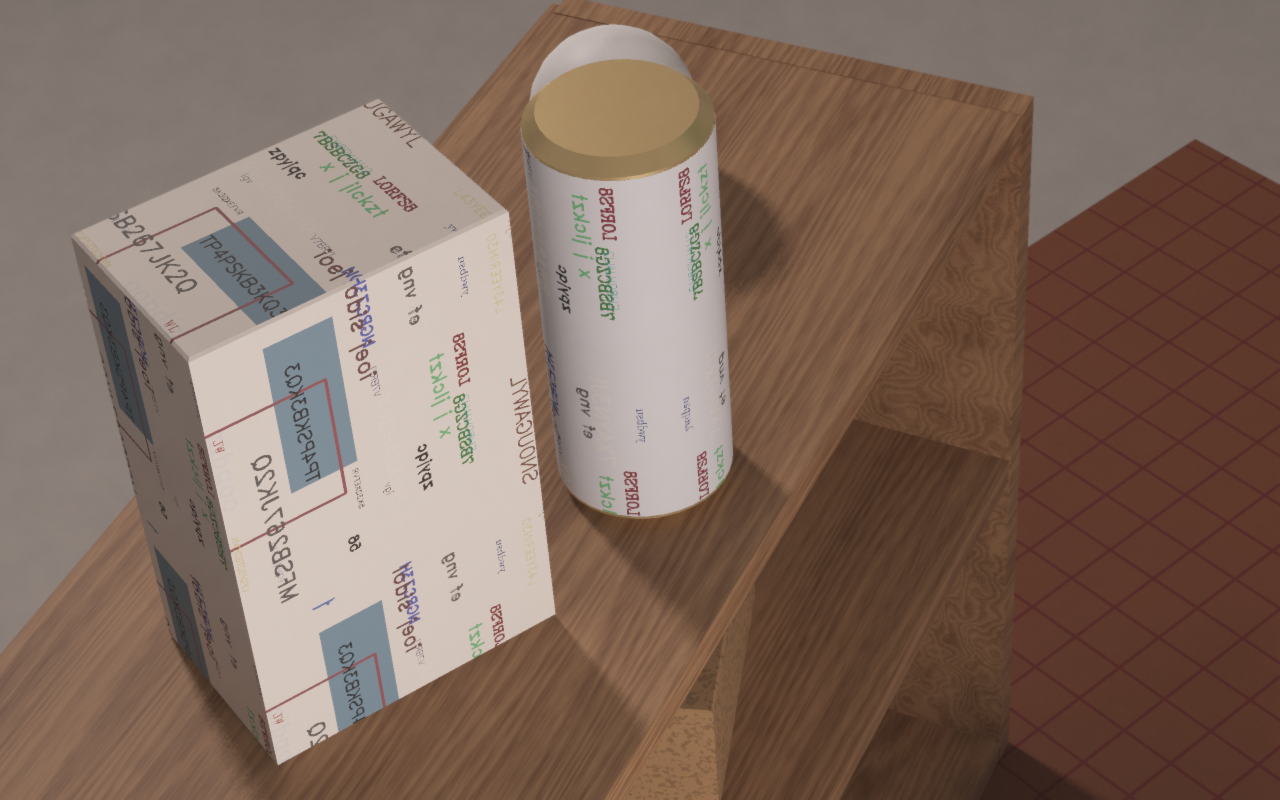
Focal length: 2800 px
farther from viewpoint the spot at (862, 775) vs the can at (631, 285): the spot at (862, 775)
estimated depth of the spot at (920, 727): 119.7 cm
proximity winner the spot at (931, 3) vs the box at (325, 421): the box at (325, 421)
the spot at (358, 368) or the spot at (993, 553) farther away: the spot at (993, 553)
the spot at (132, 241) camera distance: 70.7 cm
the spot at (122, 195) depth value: 269.4 cm
